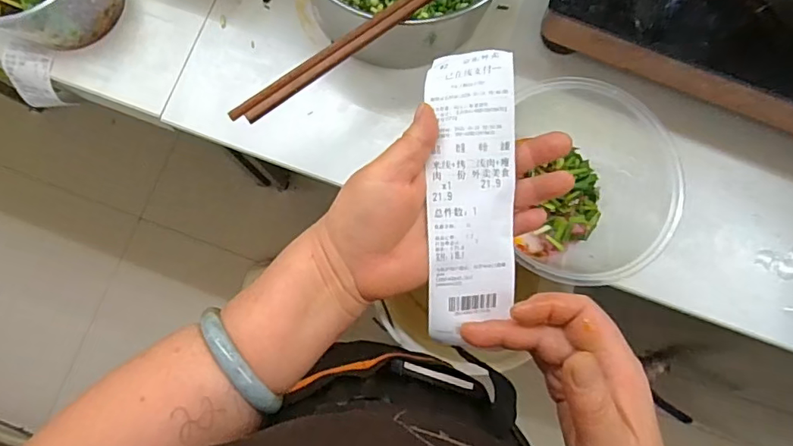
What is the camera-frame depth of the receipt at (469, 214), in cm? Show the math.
Edges: (456, 55), (460, 344)
True span across the line of sight ~ 18.4 cm
Span in pixels = sqrt((460 - 456)**2 + (344 - 55)**2) = 289 px
Focal length ~ 500 px
Depth = focal length * true span / span in pixels = 500 * 18.4 / 289 = 31.8 cm
